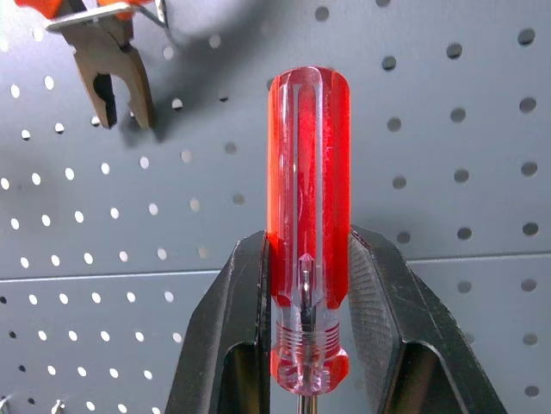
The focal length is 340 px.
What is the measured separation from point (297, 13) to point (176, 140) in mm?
92

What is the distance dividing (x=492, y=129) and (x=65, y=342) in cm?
28.9

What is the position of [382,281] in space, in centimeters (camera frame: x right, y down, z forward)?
(2.3, 1.5, 7.0)

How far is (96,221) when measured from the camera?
8.25 inches

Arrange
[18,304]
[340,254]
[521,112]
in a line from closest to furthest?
[340,254]
[521,112]
[18,304]

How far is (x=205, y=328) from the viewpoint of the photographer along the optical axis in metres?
0.065

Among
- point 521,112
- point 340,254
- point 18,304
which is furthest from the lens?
point 18,304

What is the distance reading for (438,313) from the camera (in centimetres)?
6.4

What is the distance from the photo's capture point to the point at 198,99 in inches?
7.25

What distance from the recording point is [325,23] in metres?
0.165

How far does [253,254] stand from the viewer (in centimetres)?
8.7

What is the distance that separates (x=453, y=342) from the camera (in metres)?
0.059

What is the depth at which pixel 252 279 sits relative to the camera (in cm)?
7.5

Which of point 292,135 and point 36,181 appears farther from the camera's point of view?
point 36,181

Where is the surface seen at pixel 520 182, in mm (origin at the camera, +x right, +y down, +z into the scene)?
(115, -13, 156)

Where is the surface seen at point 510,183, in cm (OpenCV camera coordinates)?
(11.1, -1.3, 15.7)

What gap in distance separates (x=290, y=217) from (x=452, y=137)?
0.112m

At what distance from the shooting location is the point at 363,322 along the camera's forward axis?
80 mm

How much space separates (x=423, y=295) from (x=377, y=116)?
0.391 ft

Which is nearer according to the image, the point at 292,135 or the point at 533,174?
the point at 292,135

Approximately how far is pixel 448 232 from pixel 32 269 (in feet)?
0.849

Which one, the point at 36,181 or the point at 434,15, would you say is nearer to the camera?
the point at 434,15

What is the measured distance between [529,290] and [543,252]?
0.79 inches
